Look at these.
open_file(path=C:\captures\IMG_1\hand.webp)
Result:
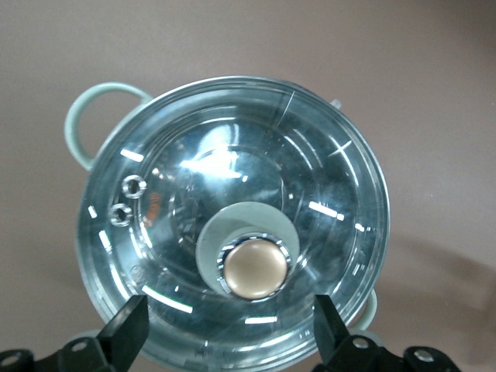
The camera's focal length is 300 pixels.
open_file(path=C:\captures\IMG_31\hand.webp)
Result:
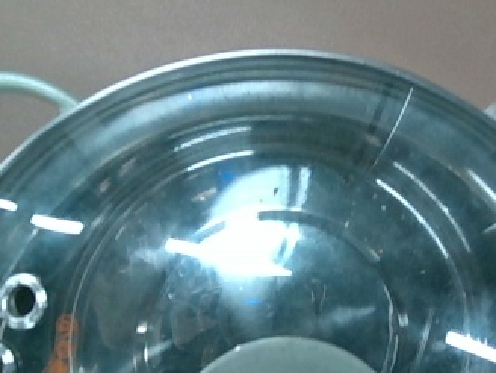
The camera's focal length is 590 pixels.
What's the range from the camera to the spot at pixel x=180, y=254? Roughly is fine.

22cm

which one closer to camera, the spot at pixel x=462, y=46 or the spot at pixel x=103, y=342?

the spot at pixel x=103, y=342

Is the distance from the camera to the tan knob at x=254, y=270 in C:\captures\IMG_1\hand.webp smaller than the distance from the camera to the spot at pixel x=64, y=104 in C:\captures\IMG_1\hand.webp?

yes

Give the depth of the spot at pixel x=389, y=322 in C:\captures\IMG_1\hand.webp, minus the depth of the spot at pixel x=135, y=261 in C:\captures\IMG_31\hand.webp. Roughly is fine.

21cm

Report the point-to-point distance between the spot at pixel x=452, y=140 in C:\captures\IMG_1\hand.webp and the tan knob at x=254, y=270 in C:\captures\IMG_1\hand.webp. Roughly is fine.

37cm

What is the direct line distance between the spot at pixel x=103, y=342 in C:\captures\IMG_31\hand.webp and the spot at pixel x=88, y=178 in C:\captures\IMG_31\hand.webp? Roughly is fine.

6cm

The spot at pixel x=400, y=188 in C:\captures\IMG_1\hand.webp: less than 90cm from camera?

yes

